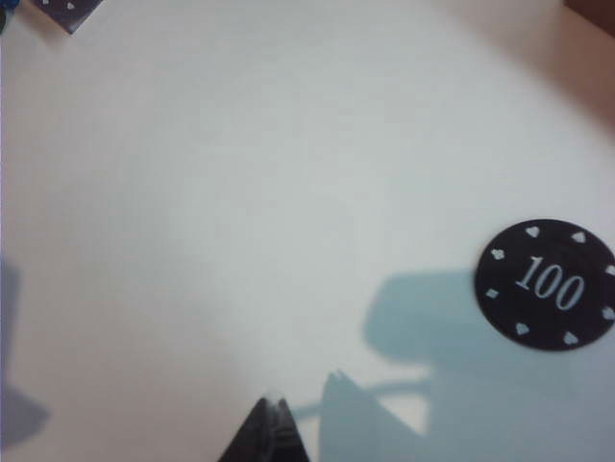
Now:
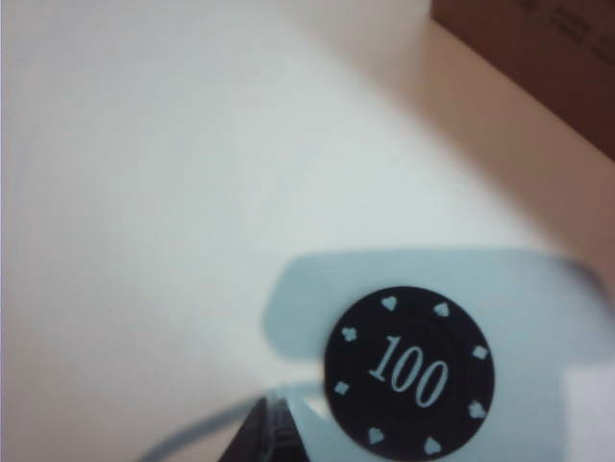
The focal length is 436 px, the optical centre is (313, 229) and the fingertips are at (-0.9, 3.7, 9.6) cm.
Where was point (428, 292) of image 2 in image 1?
[566, 223]
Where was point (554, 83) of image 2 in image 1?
out of view
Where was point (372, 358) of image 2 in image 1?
[518, 272]
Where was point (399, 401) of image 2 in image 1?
[541, 305]
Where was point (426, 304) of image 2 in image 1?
[565, 233]
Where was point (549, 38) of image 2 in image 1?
out of view
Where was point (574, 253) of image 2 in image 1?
out of view
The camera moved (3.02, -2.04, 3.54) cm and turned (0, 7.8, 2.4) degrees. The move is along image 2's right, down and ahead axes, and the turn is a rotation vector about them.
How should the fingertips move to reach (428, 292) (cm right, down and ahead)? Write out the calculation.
Same point in image 1: (566, 223)
Lens distortion: small
Without the rotation = (566, 223) rotated by (0, -7.8, -2.4) degrees = (492, 215)
Parallax in y = 215 - 292 = -77 px
Pixels from centre = 215 - 229 = -14 px
Depth = (focal length * move down - pixels from centre * move ahead) / parallax = (436 * (-2.04) - (-14) * 3.54) / (-77) = (-889.44 - (-49.56)) / (-77) = -839.88 / (-77) = 10.9 cm
Right of the camera = (x - centre x) * depth / focal length = (428 - 313) * 10.9 / 436 = 2.9 cm
Down from the camera = (y - centre y) * depth / focal length = (292 - 229) * 10.9 / 436 = 1.6 cm
Offset = (right, down, depth) - fingertips = (2.9, 1.6, 10.9) - (-0.9, 3.7, 9.6) = (3.8, -2.1, 1.3) cm
If I closed now, would that point be between the fingertips? no
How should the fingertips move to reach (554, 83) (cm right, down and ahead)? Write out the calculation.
Same point in image 1: out of view, so can't triangulate
Depth by eye ~ 10.9 cm
Right of the camera = (x - centre x) * depth / focal length = (554 - 313) * 10.9 / 436 = 6.0 cm
Down from the camera = (y - centre y) * depth / focal length = (83 - 229) * 10.9 / 436 = -3.7 cm
Offset = (right, down, depth) - fingertips = (6.0, -3.7, 10.9) - (-0.9, 3.7, 9.6) = (6.9, -7.4, 1.3) cm
If I closed now, would that point be between the fingertips? no
